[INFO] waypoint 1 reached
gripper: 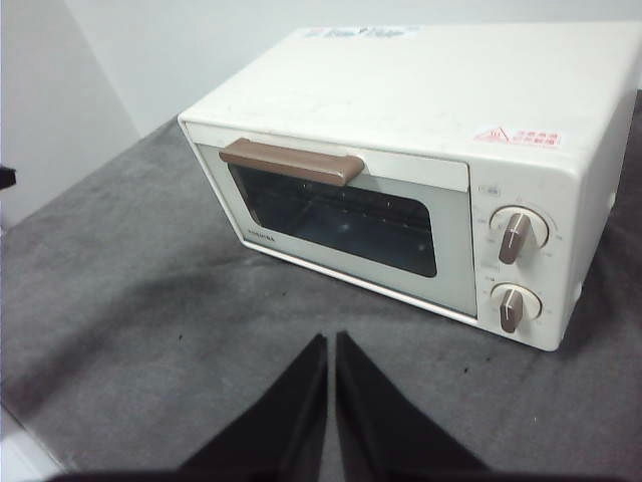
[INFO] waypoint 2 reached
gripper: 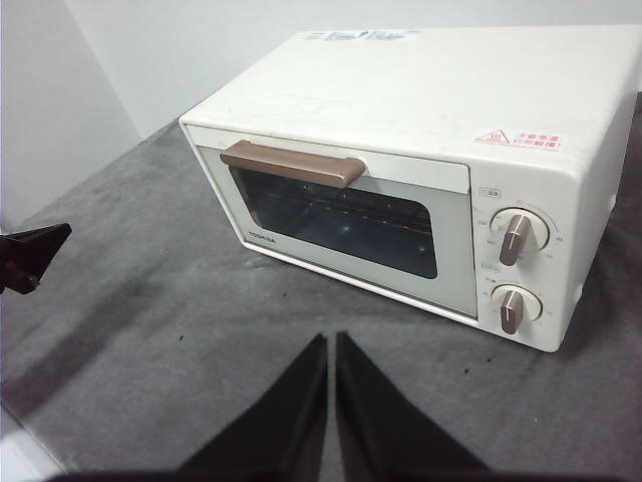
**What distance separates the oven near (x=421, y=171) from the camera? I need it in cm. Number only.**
31.2

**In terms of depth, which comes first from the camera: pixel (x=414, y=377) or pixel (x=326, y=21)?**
pixel (x=414, y=377)

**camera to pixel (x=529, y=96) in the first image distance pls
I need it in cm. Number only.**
31.4

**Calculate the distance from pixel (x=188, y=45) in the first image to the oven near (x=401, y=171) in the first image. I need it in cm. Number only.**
102.1

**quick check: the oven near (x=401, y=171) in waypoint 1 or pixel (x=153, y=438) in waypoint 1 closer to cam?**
oven near (x=401, y=171) in waypoint 1

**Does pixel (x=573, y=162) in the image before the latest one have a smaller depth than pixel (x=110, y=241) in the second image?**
Yes

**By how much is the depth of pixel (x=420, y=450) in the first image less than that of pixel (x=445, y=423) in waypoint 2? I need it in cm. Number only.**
29.8

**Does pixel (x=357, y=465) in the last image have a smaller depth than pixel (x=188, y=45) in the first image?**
Yes

